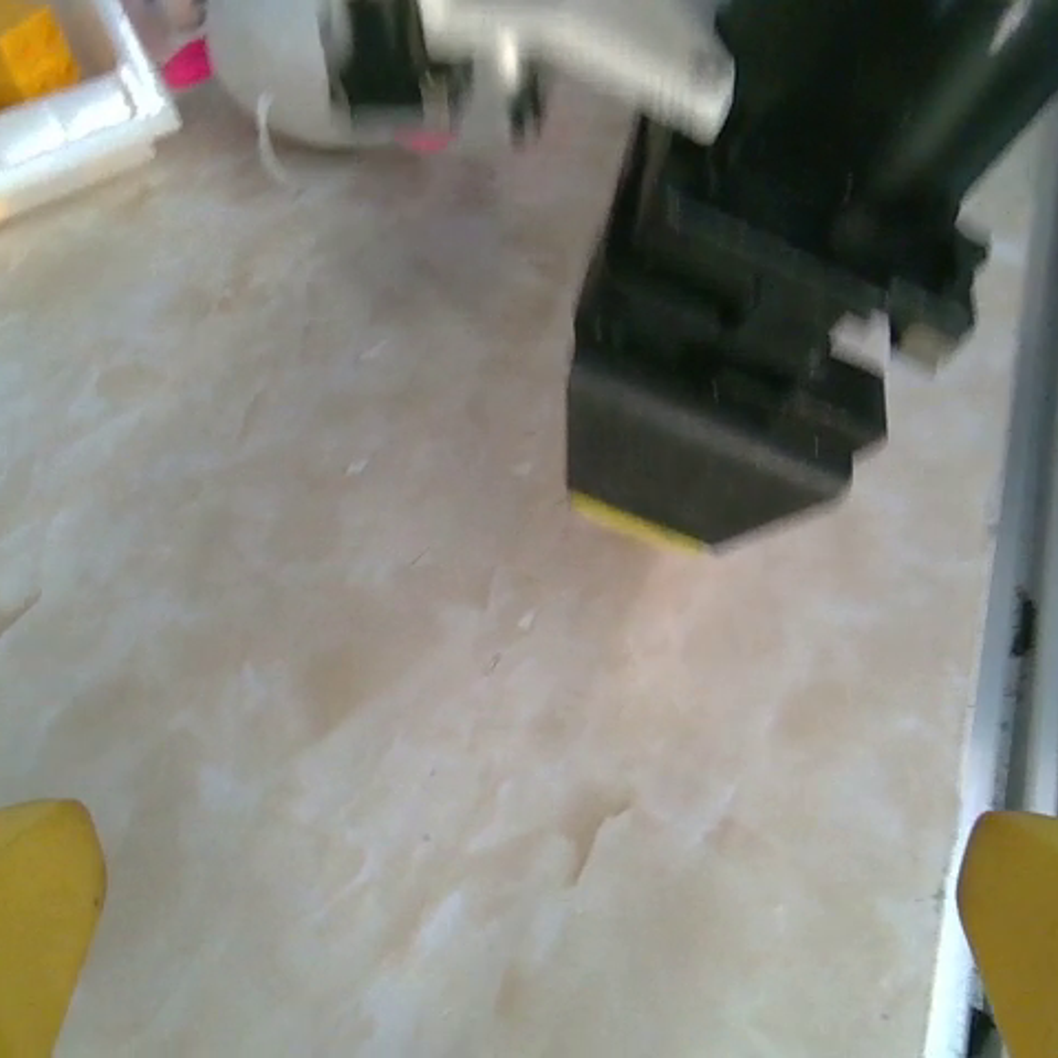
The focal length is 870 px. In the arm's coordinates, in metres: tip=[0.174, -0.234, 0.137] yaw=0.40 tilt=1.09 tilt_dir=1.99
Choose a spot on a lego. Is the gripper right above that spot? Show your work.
Lego: at (635, 523)
Where the gripper would land: (548, 1014)
Offset right in the image ~ 0.021 m
Offset up in the image ~ 0.086 m
Image right, in the arm's axes = (cos(yaw), sin(yaw)) = (cos(0.40), sin(0.40)) = (0.921, 0.389)
Image up, in the arm's axes = (-sin(yaw), cos(yaw)) = (-0.389, 0.921)
Move = offset right * image right + offset up * image up = 0.021 * (0.921, 0.389) + 0.086 * (-0.389, 0.921) = (-0.014, 0.087) m
Target = tip + move = (0.174, -0.234) + (-0.014, 0.087) = (0.160, -0.147) m
Distance to move = sqrt((-0.014)**2 + 0.087**2) = 0.088 m
Lined up (within 0.02 m)? 0.088 >= 0.02, so no
